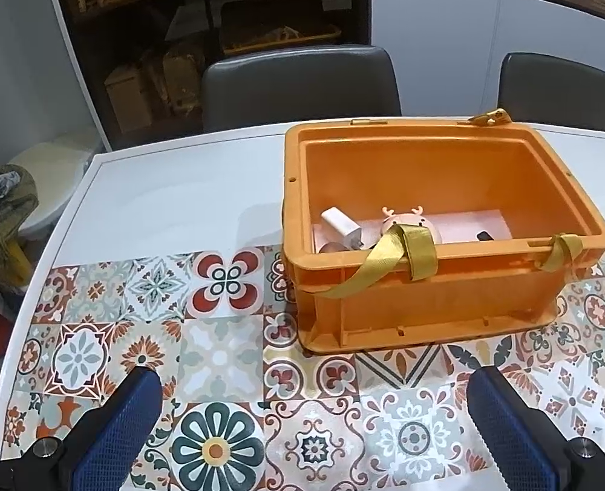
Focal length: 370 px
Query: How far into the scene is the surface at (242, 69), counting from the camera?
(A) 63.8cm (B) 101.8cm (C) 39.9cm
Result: (A)
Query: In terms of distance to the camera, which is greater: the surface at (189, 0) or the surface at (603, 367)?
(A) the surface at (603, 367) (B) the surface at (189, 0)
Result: (B)
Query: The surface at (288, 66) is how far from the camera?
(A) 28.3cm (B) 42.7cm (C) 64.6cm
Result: (C)
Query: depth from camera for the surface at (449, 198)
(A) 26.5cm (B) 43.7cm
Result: (B)
